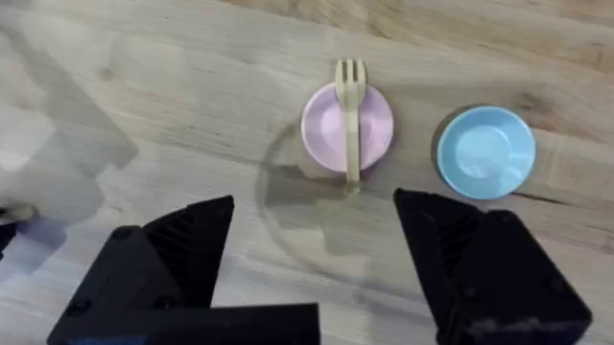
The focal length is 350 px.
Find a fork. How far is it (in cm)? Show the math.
Location: (350, 114)
Edges: (350, 58), (350, 193)
Apparent span = 193 - 58 = 135 px
Physical span ≈ 11.8 cm
Distance = focal length × physical span / apparent span = 350 × 11.8 / 135 = 30.6 cm
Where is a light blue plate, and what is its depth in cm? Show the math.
Location: (484, 151)
Edges: (431, 152), (535, 152)
Apparent span = 535 - 431 = 104 px
Physical span ≈ 8.3 cm
Distance = focal length × physical span / apparent span = 350 × 8.3 / 104 = 27.9 cm
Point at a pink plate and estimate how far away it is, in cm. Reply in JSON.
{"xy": [326, 129], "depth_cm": 31.0}
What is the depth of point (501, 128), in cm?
29.5
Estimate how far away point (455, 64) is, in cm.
29.8
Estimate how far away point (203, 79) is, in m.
0.319
